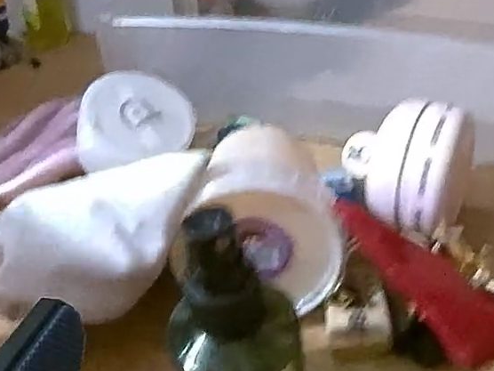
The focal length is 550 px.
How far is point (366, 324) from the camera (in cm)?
20.3
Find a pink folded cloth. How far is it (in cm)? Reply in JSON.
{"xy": [17, 151], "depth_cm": 30.2}
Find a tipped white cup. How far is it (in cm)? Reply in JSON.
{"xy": [274, 214], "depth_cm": 19.4}
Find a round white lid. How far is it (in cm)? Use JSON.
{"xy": [137, 113], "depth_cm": 28.4}
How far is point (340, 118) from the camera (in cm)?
31.0
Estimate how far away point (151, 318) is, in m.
0.223
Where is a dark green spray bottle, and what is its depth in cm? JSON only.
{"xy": [238, 351], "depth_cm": 14.5}
